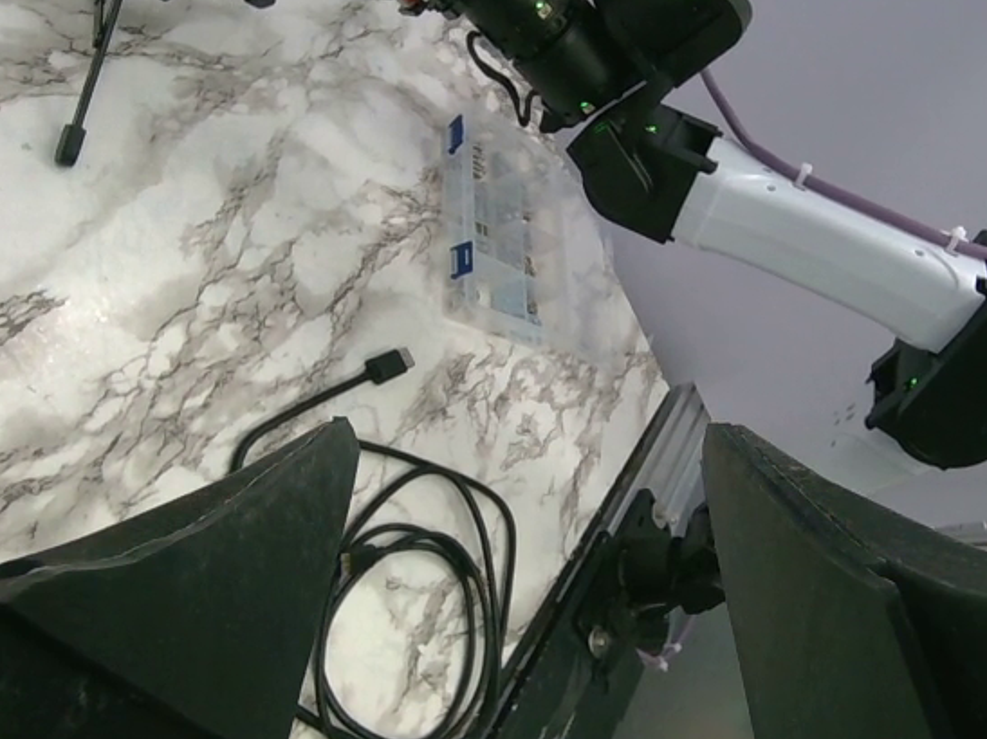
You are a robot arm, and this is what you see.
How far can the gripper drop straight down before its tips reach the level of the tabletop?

I'd estimate 30.2 centimetres.

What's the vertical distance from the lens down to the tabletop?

The camera is at 39.3 centimetres.

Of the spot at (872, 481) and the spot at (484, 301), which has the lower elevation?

The spot at (484, 301) is lower.

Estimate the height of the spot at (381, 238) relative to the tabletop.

It's 0.0 centimetres up.

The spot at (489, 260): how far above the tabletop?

It's 3.2 centimetres up.

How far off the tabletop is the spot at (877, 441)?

Its height is 28.8 centimetres.

